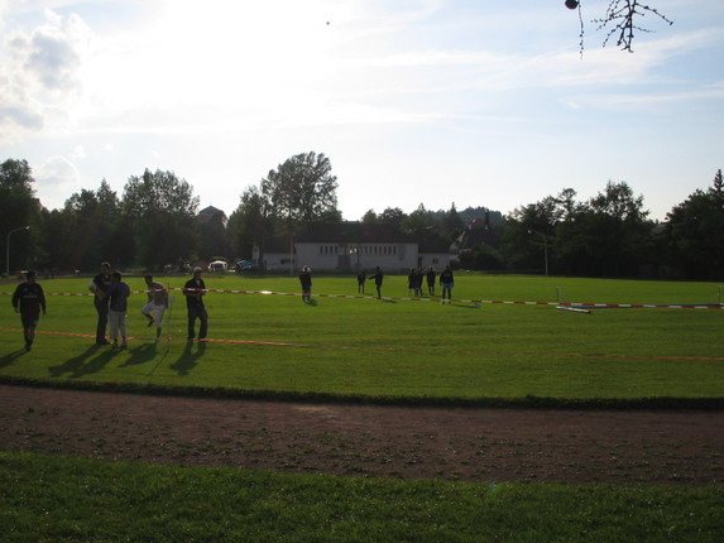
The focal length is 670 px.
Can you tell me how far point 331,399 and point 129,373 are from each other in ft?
14.5

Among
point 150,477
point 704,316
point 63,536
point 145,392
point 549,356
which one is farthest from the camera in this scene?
point 704,316

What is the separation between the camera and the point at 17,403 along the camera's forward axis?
1016cm

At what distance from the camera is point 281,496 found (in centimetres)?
605

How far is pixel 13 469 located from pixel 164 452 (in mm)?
1514

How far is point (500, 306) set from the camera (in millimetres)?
30250

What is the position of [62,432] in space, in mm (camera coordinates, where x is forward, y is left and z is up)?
(8422, 3731, -2009)

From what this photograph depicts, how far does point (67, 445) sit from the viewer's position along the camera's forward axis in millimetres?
7842

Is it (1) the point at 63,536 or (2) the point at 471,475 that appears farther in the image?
(2) the point at 471,475

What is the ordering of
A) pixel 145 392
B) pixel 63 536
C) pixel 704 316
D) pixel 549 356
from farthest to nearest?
1. pixel 704 316
2. pixel 549 356
3. pixel 145 392
4. pixel 63 536

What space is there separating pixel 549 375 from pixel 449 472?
6135 mm

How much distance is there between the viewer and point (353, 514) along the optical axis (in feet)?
18.7

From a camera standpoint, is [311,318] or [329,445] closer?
[329,445]

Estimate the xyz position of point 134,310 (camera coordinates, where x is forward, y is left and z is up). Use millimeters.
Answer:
(28481, 9595, -1631)

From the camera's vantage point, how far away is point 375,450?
7759 millimetres

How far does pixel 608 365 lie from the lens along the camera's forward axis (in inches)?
535

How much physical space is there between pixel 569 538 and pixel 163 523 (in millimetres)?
3237

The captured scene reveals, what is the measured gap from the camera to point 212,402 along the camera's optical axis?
34.8 feet

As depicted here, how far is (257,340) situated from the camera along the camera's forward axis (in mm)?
17925

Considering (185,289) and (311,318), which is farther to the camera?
(311,318)

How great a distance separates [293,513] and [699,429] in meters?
5.83

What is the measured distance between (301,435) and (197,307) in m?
9.45

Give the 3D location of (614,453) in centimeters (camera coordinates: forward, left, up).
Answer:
(753, -282, -204)
